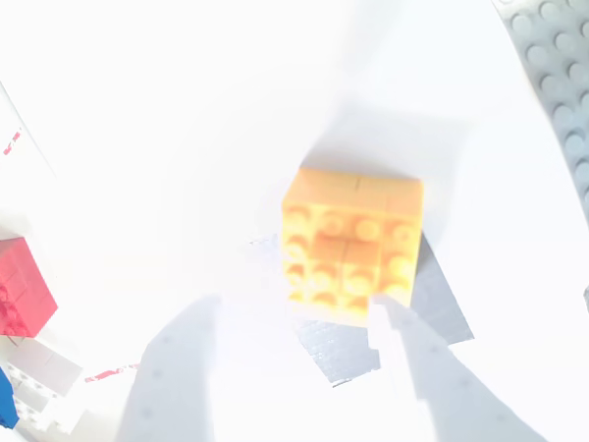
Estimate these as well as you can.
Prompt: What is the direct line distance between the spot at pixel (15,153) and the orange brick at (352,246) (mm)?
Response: 122

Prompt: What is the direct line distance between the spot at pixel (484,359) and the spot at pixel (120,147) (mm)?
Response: 130

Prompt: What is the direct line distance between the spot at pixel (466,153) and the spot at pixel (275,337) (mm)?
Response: 85

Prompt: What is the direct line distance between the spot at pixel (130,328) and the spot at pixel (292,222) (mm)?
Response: 96

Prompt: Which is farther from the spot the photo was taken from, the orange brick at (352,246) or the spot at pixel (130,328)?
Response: spot at pixel (130,328)

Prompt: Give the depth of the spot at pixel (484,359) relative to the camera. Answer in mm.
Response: 157

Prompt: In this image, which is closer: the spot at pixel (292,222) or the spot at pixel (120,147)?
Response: spot at pixel (292,222)

